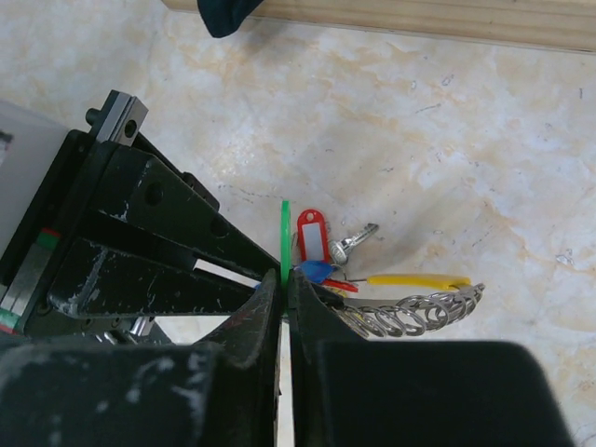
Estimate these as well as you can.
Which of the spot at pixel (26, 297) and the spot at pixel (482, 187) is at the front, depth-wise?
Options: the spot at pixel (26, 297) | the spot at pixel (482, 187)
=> the spot at pixel (26, 297)
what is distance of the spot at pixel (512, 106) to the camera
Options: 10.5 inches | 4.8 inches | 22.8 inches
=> 10.5 inches
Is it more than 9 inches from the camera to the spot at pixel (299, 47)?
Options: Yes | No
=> Yes
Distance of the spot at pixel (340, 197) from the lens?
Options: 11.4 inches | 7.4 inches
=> 11.4 inches
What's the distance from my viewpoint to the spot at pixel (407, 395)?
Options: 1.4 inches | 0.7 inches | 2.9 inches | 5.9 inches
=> 1.4 inches
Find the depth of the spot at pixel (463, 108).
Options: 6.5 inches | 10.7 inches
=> 10.7 inches
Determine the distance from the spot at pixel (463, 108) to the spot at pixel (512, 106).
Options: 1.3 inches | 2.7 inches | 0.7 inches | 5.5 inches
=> 1.3 inches
